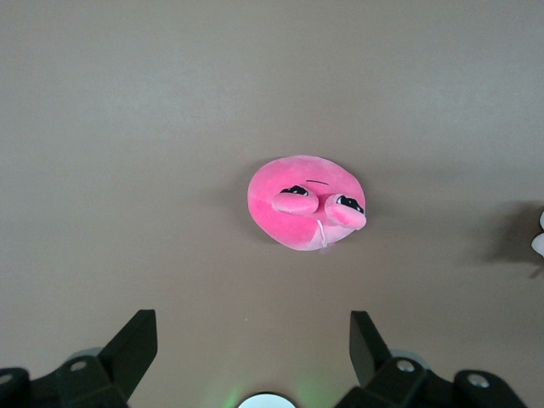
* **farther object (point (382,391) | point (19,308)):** point (19,308)
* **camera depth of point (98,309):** 66.3cm
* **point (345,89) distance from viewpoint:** 55.7cm
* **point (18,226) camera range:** 63.0cm
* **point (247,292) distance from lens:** 64.2cm
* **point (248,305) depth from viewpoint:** 64.8cm
